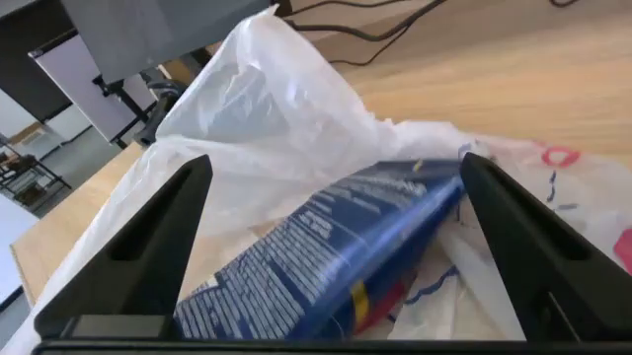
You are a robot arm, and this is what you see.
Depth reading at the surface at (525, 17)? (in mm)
~244 mm.
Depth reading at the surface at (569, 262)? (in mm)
~74 mm.
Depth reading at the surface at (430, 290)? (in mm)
~132 mm.
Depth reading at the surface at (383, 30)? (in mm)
~348 mm.
